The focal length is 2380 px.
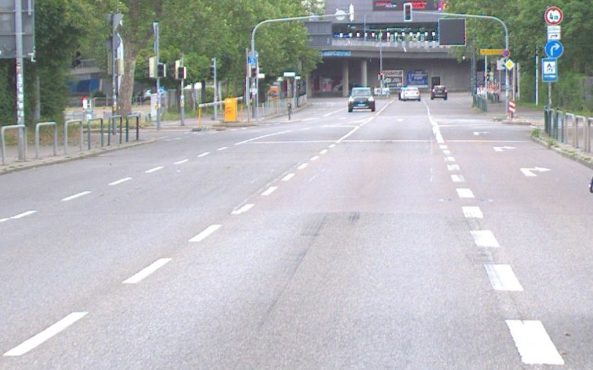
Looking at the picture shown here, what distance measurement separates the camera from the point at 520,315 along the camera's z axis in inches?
690

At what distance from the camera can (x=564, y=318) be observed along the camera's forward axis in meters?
17.4

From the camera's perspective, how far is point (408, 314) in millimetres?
17698

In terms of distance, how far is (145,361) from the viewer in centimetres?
1453

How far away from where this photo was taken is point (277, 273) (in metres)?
21.5

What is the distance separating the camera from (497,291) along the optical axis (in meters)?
19.8
